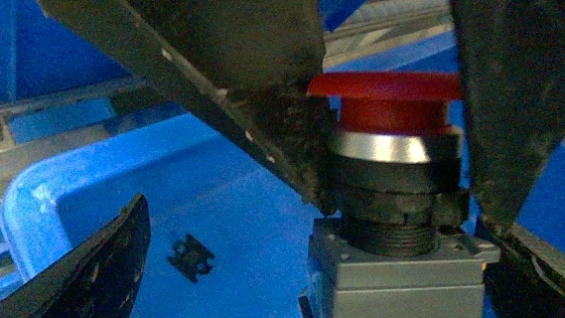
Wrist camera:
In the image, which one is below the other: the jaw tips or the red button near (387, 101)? In the image, the jaw tips are below the red button near (387, 101).
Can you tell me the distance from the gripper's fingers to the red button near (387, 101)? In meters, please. 0.04 m, roughly.
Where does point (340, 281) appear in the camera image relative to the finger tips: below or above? In the camera image, point (340, 281) is below the finger tips.
